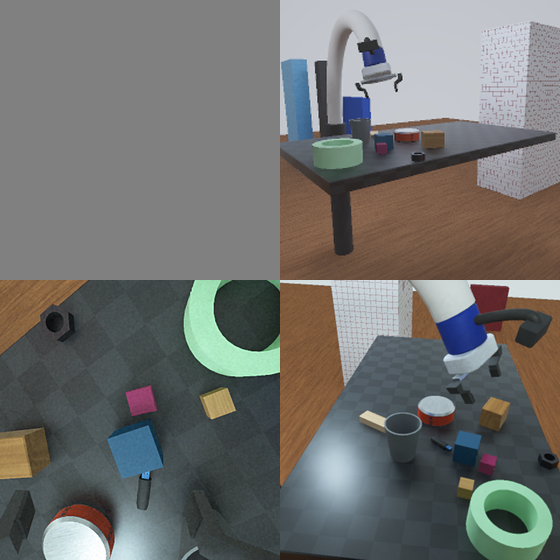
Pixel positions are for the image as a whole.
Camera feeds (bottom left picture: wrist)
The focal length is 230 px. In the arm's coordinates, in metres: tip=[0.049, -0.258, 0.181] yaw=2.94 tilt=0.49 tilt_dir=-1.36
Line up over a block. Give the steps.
Block: at (136, 448)
Where the gripper would land: (135, 441)
Error right in the image ≈ 0.003 m
Error up in the image ≈ -0.008 m
Image right, in the arm's axes = (cos(yaw), sin(yaw)) = (cos(2.94), sin(2.94)) = (-0.980, 0.200)
Image up, in the arm's axes = (-sin(yaw), cos(yaw)) = (-0.200, -0.980)
Move = error right * image right + error up * image up = 0.003 * (-0.980, 0.200) + (-0.008) * (-0.200, -0.980) = (-0.001, 0.008) m
New position = tip + move = (0.049, -0.258) + (-0.001, 0.008) = (0.048, -0.250) m
Distance to move = sqrt((-0.001)^2 + 0.008^2) = 0.008 m
Already lined up (within 0.02 m)? 0.008 < 0.02, so yes
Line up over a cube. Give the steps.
Cube: at (141, 400)
Where the gripper would land: (135, 441)
Error right in the image ≈ 0.004 m
Error up in the image ≈ 0.039 m
Image right, in the arm's axes = (cos(yaw), sin(yaw)) = (cos(2.94), sin(2.94)) = (-0.980, 0.200)
Image up, in the arm's axes = (-sin(yaw), cos(yaw)) = (-0.200, -0.980)
Move = error right * image right + error up * image up = 0.004 * (-0.980, 0.200) + 0.039 * (-0.200, -0.980) = (-0.012, -0.037) m
New position = tip + move = (0.049, -0.258) + (-0.012, -0.037) = (0.037, -0.295) m
Distance to move = sqrt((-0.012)^2 + (-0.037)^2) = 0.039 m
Already lined up (within 0.02 m)? 0.039 >= 0.02, so no
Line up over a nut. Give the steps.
Nut: at (49, 320)
Where the gripper would land: (135, 441)
Error right in the image ≈ -0.101 m
Error up in the image ≈ 0.123 m
Image right, in the arm's axes = (cos(yaw), sin(yaw)) = (cos(2.94), sin(2.94)) = (-0.980, 0.200)
Image up, in the arm's axes = (-sin(yaw), cos(yaw)) = (-0.200, -0.980)
Move = error right * image right + error up * image up = -0.101 * (-0.980, 0.200) + 0.123 * (-0.200, -0.980) = (0.074, -0.141) m
New position = tip + move = (0.049, -0.258) + (0.074, -0.141) = (0.123, -0.399) m
Distance to move = sqrt(0.074^2 + (-0.141)^2) = 0.159 m
Already lined up (within 0.02 m)? 0.159 >= 0.02, so no
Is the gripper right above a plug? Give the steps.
Plug: at (144, 490)
Where the gripper would land: (135, 441)
Error right in the image ≈ 0.009 m
Error up in the image ≈ -0.066 m
Image right, in the arm's axes = (cos(yaw), sin(yaw)) = (cos(2.94), sin(2.94)) = (-0.980, 0.200)
Image up, in the arm's axes = (-sin(yaw), cos(yaw)) = (-0.200, -0.980)
Move = error right * image right + error up * image up = 0.009 * (-0.980, 0.200) + (-0.066) * (-0.200, -0.980) = (0.004, 0.066) m
New position = tip + move = (0.049, -0.258) + (0.004, 0.066) = (0.053, -0.192) m
Distance to move = sqrt(0.004^2 + 0.066^2) = 0.066 m
Lined up (within 0.02 m)? 0.066 >= 0.02, so no
